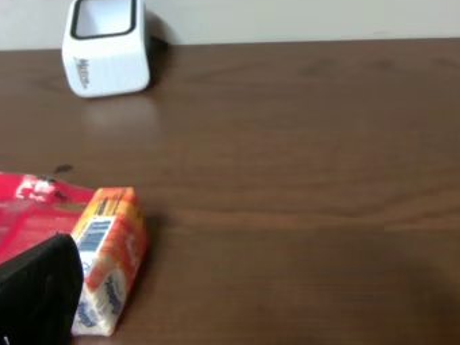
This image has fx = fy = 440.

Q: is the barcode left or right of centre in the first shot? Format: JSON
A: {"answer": "left"}
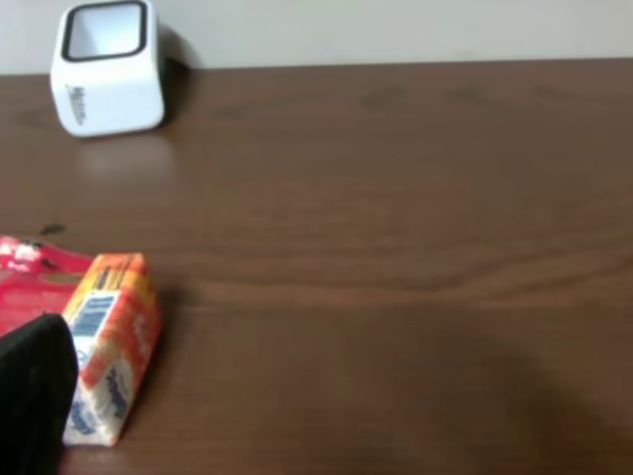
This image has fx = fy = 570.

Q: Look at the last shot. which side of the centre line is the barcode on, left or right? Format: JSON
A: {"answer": "left"}
